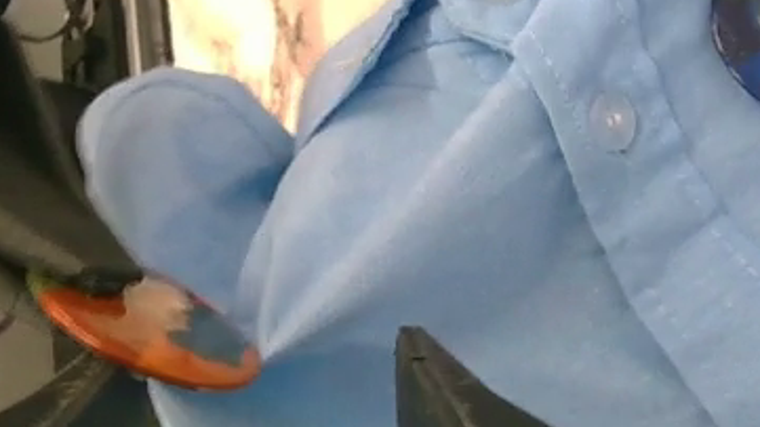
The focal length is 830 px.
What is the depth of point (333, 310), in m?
0.19
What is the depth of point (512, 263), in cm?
21.1
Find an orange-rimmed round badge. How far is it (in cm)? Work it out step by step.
Position in the image: (156, 329)
Edge pixels: (55, 282), (256, 374)
Span in the image = √((256 − 55)² + (374 − 282)²) = 221 px
Physical span ≈ 3.6 cm
Distance from the camera = focal length × physical span ÷ span in the image = 830 × 3.6 ÷ 221 = 13.5 cm
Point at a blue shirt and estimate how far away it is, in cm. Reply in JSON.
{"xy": [531, 169], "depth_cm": 20.9}
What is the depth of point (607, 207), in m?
0.21
